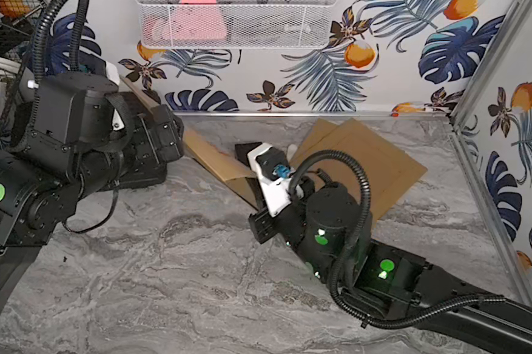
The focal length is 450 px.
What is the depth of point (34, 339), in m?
0.869
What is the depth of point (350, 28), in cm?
107.3
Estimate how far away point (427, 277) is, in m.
0.514
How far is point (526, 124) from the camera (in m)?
1.000
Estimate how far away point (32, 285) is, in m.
0.935
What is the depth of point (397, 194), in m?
1.075
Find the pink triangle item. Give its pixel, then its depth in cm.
(198, 16), 92.7 cm
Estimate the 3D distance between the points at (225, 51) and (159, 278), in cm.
56.9
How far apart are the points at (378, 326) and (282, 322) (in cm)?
40.2
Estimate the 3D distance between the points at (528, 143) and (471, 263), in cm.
29.7
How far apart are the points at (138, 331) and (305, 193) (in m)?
0.472
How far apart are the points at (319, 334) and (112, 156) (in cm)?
59.7
